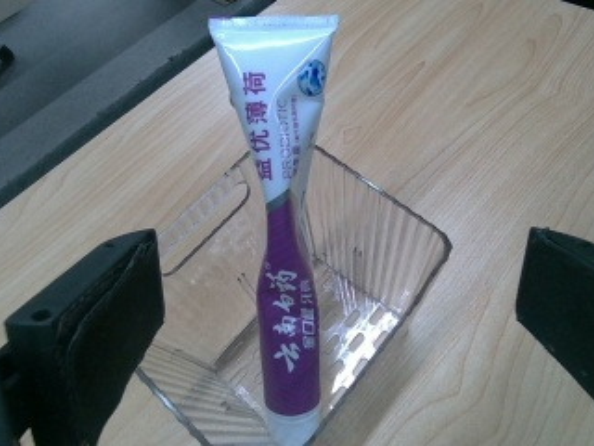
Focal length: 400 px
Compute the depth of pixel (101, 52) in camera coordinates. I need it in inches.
57 inches
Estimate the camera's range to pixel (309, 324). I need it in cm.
18 centimetres
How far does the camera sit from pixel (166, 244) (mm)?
159 millimetres
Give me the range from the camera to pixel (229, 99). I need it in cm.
36 centimetres
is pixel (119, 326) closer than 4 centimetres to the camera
no
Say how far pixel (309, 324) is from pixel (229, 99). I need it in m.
0.25 metres
